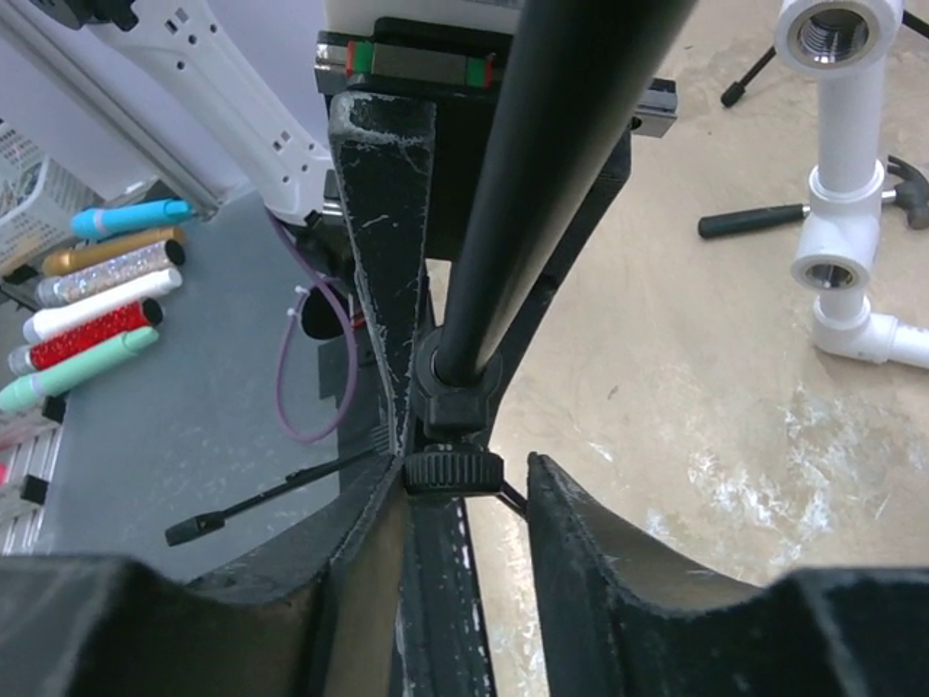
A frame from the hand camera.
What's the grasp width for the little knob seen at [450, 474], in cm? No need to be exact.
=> 1 cm.
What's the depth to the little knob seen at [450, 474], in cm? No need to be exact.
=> 13 cm.
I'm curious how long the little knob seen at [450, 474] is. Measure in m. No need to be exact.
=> 0.02 m.
